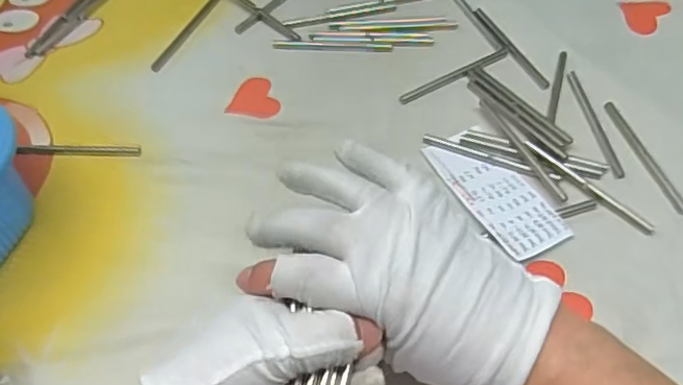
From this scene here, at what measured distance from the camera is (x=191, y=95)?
1.441 feet

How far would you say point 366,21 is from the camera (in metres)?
0.471

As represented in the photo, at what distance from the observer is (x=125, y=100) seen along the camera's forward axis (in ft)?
1.461

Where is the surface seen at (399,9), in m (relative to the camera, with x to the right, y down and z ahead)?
(0.047, -0.147, 0.480)

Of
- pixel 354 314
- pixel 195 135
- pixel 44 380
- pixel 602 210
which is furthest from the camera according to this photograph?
pixel 195 135

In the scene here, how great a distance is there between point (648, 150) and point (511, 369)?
21.2 cm

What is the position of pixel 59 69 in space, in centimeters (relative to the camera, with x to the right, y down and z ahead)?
(-21.9, -9.6, 46.5)

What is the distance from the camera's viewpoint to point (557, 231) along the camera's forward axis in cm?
35.9

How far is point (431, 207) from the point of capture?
28.7cm

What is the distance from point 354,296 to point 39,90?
0.325 meters

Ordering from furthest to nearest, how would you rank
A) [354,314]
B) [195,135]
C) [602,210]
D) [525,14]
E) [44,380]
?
[525,14] → [195,135] → [602,210] → [44,380] → [354,314]

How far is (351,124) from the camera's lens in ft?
1.365

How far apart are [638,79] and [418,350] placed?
0.928 ft

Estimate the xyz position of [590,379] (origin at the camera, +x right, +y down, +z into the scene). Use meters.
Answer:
(0.105, 0.078, 0.248)

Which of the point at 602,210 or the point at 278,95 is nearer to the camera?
the point at 602,210

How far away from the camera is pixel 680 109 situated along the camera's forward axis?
0.406 metres

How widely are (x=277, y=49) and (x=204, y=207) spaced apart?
0.484 ft

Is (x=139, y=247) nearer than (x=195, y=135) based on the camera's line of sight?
Yes

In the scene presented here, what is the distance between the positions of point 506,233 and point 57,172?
0.984ft

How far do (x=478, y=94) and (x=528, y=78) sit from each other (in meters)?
0.042

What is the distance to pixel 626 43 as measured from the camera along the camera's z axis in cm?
44.4

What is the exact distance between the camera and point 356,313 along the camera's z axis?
0.265 meters
